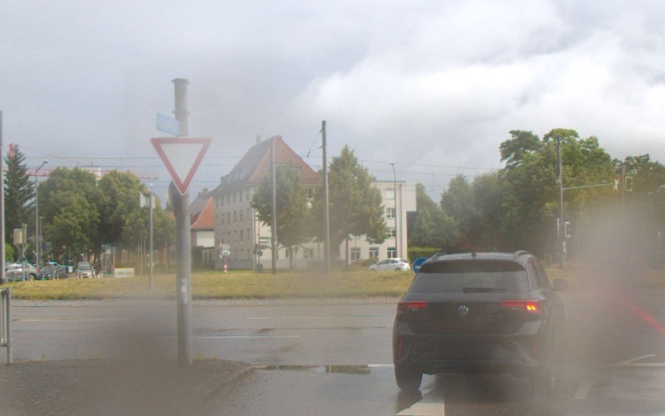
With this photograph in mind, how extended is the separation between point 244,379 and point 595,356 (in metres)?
4.46

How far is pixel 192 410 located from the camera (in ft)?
27.5

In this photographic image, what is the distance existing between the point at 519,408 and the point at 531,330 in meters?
0.78

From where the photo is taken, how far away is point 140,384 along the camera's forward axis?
999 centimetres

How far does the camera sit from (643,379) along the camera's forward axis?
856cm

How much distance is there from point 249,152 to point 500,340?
4.39 meters

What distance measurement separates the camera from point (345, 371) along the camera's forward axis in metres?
9.71

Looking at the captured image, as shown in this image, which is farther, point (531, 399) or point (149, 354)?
point (149, 354)

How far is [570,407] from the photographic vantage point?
30.4ft

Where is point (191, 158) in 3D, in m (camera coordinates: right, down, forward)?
(-1.88, -0.62, 12.05)

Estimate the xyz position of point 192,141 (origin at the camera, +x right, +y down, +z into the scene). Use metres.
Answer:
(-1.85, -0.84, 12.05)

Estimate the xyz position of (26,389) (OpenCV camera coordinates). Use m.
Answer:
(-3.36, 1.89, 9.81)

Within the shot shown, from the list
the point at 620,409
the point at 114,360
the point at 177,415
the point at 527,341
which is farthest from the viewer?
the point at 114,360

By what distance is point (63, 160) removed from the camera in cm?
1166

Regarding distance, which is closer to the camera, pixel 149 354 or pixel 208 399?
pixel 208 399

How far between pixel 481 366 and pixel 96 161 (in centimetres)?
559

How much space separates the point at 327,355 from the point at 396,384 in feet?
2.69

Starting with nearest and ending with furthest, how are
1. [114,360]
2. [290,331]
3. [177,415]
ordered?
1. [177,415]
2. [114,360]
3. [290,331]

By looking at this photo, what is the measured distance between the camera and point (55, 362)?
495 inches

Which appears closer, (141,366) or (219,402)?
(219,402)

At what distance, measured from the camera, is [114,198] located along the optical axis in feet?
39.1

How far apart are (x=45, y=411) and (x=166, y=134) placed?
15.7 feet

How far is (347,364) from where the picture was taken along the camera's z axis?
32.2 ft
